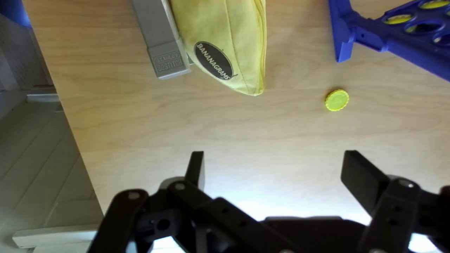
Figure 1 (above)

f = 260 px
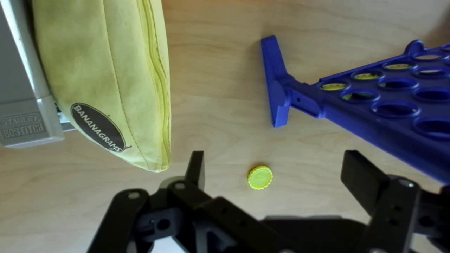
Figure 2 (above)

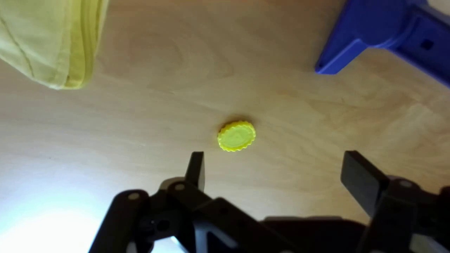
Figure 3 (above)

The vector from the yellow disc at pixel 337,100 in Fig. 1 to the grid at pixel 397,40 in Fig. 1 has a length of 14.5 cm.
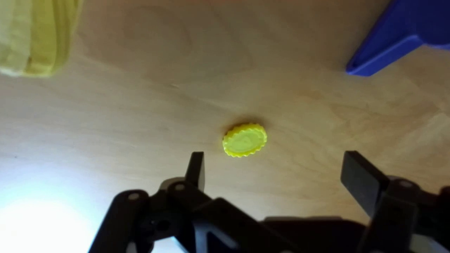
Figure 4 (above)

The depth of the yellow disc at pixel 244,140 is 17.8 cm.
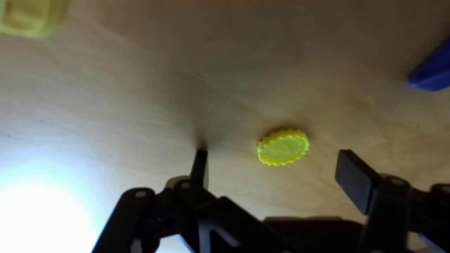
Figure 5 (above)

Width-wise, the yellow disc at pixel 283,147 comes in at 3.1 cm.
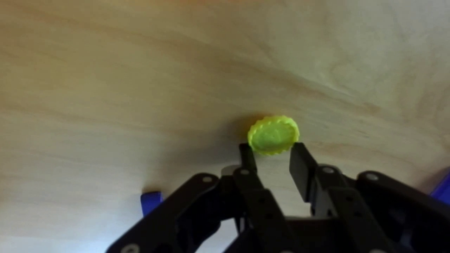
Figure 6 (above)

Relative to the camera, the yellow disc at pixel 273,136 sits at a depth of 16.4 cm.
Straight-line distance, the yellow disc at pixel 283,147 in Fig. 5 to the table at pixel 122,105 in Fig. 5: 9.0 cm.
